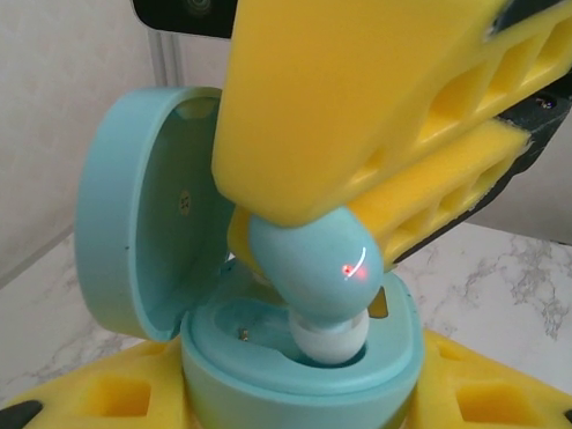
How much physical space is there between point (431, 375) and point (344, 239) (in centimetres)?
3.0

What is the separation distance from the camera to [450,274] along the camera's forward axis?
0.558 m

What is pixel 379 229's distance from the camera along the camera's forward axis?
7.0 centimetres

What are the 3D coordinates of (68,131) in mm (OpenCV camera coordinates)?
(-293, -112, 616)

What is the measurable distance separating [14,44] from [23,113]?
0.257 feet

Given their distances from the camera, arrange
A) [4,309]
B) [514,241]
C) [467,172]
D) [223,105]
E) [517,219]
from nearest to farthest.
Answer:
[223,105], [467,172], [4,309], [514,241], [517,219]

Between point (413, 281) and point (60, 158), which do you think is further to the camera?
point (60, 158)

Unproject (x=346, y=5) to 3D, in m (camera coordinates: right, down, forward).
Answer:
(0.007, -0.023, 0.049)

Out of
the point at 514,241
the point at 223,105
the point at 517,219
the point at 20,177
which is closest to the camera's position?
the point at 223,105

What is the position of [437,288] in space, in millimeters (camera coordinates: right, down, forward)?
(182, 89, 539)

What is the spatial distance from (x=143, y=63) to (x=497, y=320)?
0.629 meters

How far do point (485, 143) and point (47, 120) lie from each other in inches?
24.00

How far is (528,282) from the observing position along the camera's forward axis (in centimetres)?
54.7

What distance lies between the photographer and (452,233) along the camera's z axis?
625 mm

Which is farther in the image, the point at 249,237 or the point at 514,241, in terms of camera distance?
the point at 514,241

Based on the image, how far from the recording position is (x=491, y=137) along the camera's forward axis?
84 mm

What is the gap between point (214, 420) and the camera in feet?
0.214

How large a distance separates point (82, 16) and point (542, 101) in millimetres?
630

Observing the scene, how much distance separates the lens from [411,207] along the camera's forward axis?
7.4cm

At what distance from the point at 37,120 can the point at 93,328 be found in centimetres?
26.9

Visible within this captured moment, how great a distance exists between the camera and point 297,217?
5.6 centimetres

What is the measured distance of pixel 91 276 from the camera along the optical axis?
6.1 cm

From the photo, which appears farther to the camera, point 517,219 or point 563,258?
point 517,219
